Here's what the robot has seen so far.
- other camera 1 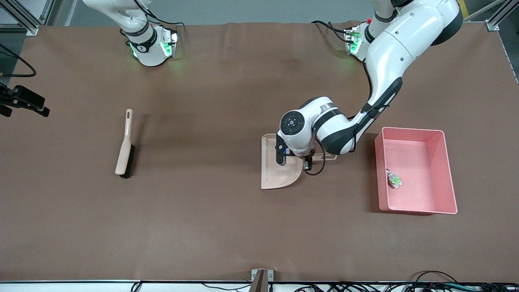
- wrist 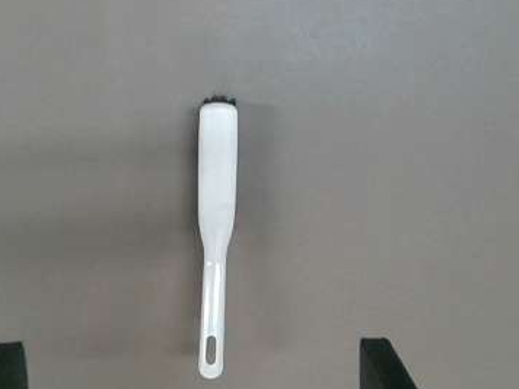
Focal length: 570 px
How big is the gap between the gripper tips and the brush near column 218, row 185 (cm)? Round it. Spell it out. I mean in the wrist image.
forty-one centimetres

